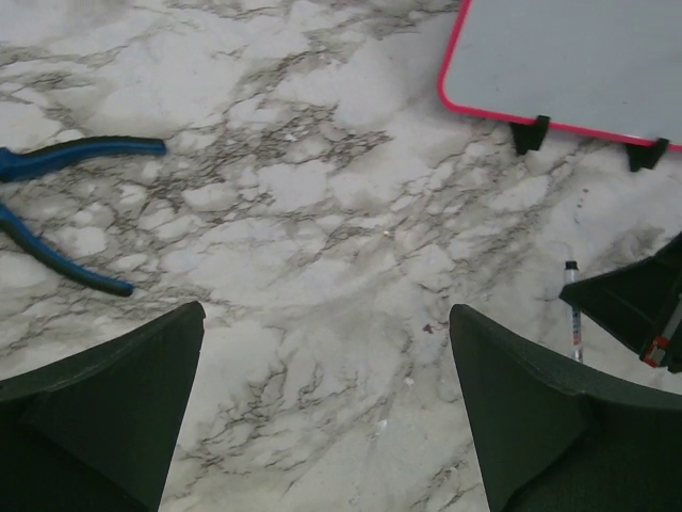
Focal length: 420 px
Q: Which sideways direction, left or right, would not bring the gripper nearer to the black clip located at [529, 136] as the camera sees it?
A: Left
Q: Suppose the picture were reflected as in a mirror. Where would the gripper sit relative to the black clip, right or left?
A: Right
